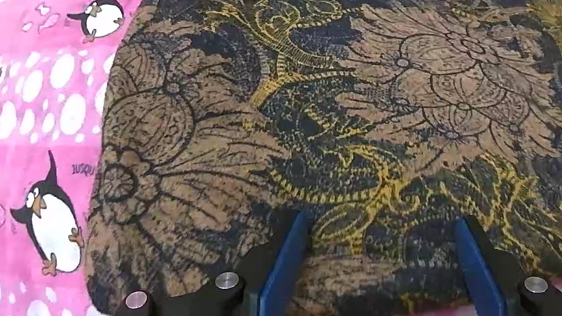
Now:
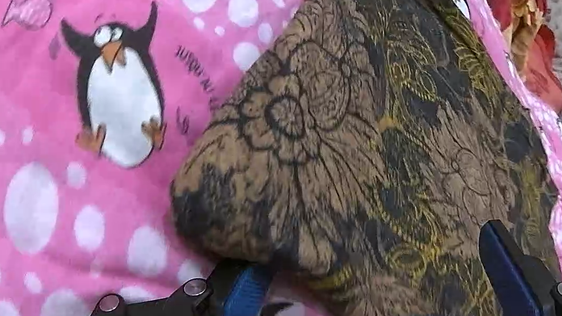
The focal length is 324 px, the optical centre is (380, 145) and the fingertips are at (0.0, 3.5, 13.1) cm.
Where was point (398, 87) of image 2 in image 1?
[282, 38]
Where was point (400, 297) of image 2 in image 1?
[331, 272]
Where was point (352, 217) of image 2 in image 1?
[243, 218]
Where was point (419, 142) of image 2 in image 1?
[332, 72]
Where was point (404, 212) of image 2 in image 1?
[323, 172]
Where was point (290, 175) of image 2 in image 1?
[135, 230]
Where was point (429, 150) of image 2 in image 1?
[351, 70]
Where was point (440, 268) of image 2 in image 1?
[406, 205]
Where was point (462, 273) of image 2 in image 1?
[455, 190]
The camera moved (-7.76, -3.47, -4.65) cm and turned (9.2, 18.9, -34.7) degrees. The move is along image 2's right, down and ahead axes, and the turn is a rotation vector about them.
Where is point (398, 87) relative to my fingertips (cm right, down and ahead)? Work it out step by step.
Match in image 1: (282, 38)
Lens distortion: small
Without the rotation = (282, 38) rotated by (-9.2, -18.9, 34.7) degrees = (239, 10)
Parallax in x = 239 − 398 = -159 px
Pixels from centre = 239 − 380 = -141 px
Depth = (focal length × move right − pixels from centre × move ahead) / parallax = (324 × (-7.76) − (-141) × (-4.65)) / (-159) = (-2514.24 − 655.65) / (-159) = -3169.89 / (-159) = 19.9 cm
Right of the camera = (x − centre x) × depth / focal length = (398 − 380) × 19.9 / 324 = 1.1 cm
Down from the camera = (y − centre y) × depth / focal length = (87 − 145) × 19.9 / 324 = -3.6 cm
From the fingertips = (right, down, depth) − fingertips = (1.1, -3.6, 19.9) − (0.0, 3.5, 13.1) = (1.1, -7.1, 6.8) cm
If I closed now, would that point be between the fingertips? no
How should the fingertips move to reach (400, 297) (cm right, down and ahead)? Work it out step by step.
Match in image 1: (331, 272)
Lens distortion: large, but it has little effect on this depth
Without the rotation = (331, 272) rotated by (-9.2, -18.9, 34.7) degrees = (107, 259)
Parallax in x = 107 − 400 = -293 px
Pixels from centre = 107 − 380 = -273 px
Depth = (focal length × move right − pixels from centre × move ahead) / parallax = (324 × (-7.76) − (-273) × (-4.65)) / (-293) = (-2514.24 − 1269.45) / (-293) = -3783.69 / (-293) = 12.9 cm
Right of the camera ≈ 0.9 cm
Down from the camera ≈ 6.6 cm
From the fingertips = (right, down, depth) − fingertips = (0.9, 6.6, 12.9) − (0.0, 3.5, 13.1) = (0.9, 3.1, -0.2) cm
If I closed now, would that point be between the fingertips? no
